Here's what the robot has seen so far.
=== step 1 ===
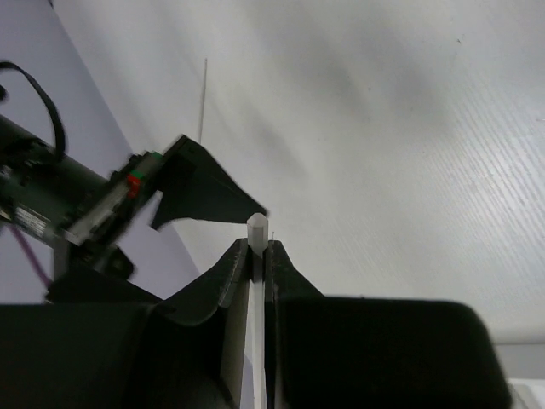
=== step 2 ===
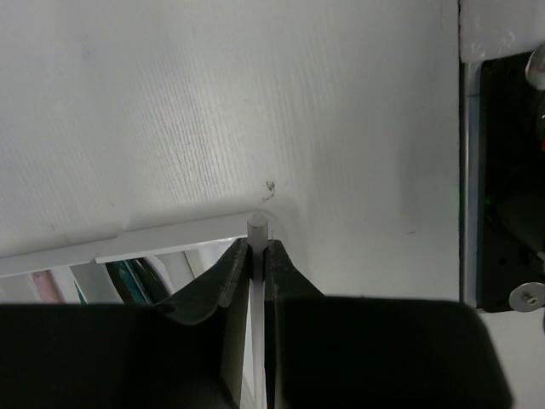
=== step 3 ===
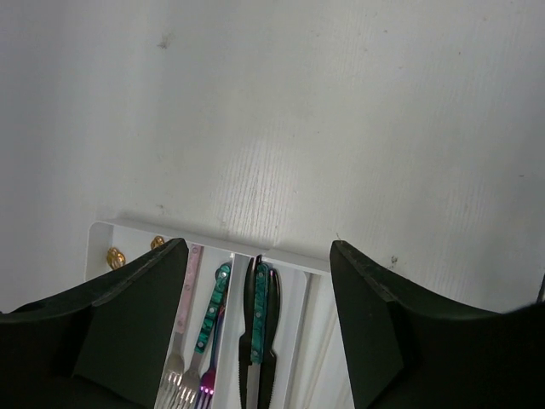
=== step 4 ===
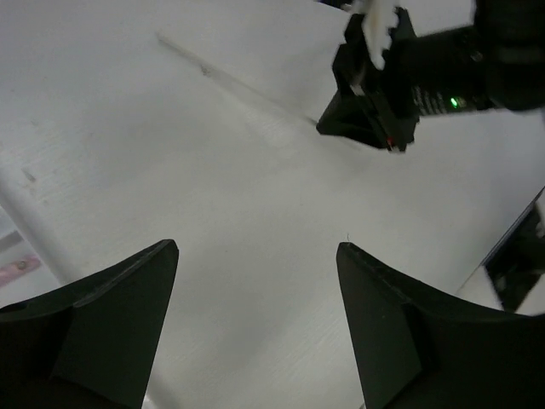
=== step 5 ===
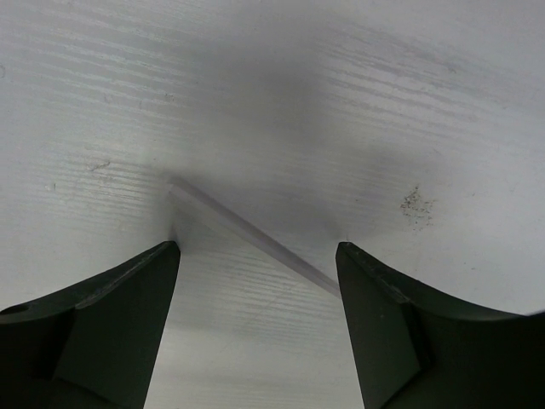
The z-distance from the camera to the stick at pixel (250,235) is 15 cm.
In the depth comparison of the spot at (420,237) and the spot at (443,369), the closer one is the spot at (443,369).
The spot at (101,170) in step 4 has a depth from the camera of 30 cm.
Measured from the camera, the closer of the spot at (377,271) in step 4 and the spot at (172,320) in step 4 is the spot at (377,271) in step 4.
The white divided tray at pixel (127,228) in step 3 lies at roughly 42 cm from the camera.
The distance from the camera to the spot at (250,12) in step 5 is 11 cm.
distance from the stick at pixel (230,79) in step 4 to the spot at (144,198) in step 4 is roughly 16 cm
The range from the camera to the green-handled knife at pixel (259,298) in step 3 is 37 cm.
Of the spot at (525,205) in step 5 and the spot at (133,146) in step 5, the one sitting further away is the spot at (525,205) in step 5.
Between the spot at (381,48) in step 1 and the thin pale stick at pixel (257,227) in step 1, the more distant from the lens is the spot at (381,48) in step 1.
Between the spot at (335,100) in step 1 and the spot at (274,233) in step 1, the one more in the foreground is the spot at (335,100) in step 1.
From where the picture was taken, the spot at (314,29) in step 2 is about 21 cm away.
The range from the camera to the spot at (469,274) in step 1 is 28 cm.
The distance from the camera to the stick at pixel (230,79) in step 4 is 36 cm.
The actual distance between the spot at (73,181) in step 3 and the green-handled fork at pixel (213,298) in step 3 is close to 24 cm.
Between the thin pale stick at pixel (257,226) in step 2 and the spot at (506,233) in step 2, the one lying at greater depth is the spot at (506,233) in step 2.
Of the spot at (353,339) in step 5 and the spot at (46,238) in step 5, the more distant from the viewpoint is the spot at (46,238) in step 5.
